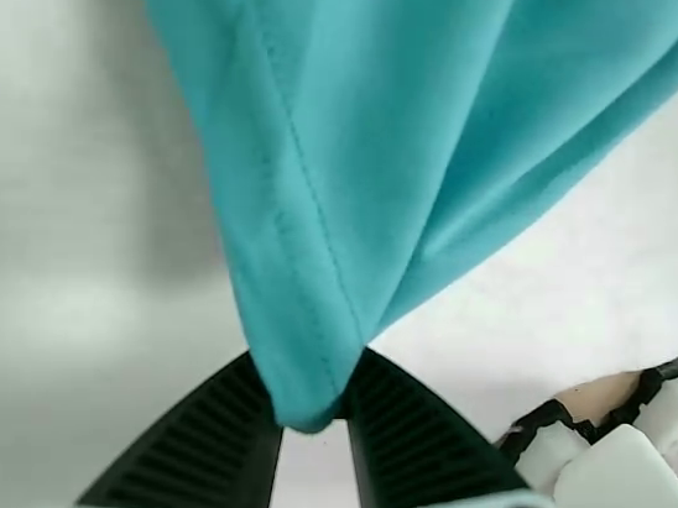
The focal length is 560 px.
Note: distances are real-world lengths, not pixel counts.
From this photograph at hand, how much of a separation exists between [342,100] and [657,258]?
5.36 inches

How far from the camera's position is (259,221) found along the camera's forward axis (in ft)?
0.35

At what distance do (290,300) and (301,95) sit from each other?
0.128 feet

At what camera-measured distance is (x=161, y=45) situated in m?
0.11

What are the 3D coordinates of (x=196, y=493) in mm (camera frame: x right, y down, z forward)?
(-21, 35, 83)

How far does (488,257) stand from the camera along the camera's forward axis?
161mm

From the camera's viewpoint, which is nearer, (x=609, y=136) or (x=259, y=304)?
(x=259, y=304)

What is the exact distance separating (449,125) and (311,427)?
0.222 ft

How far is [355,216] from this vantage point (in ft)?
0.38

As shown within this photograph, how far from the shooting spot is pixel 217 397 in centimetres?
10.5

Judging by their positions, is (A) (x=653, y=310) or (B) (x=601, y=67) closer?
(B) (x=601, y=67)

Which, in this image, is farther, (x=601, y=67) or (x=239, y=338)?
(x=239, y=338)

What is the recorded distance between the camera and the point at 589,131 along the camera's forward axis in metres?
0.14

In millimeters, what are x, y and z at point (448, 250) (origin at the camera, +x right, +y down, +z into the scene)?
(29, -1, 147)

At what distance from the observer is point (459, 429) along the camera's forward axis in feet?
0.30

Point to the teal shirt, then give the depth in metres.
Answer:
(360, 131), 0.111 metres

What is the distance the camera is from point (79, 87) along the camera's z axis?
11.6cm

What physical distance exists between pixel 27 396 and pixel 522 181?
146 mm
